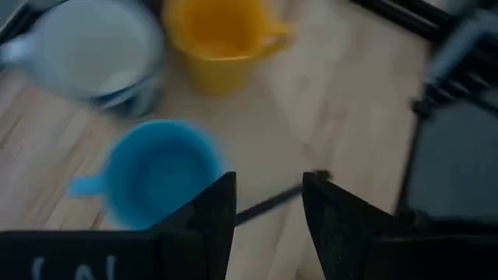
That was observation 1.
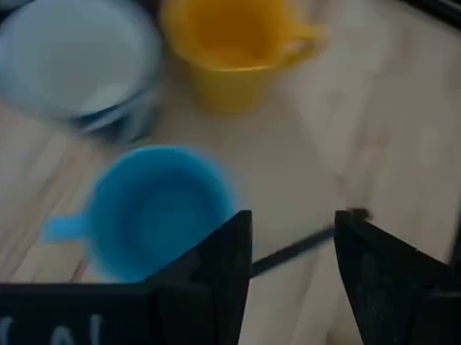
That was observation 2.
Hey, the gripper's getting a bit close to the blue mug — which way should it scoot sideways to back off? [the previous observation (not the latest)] right
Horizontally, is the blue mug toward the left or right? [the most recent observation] left
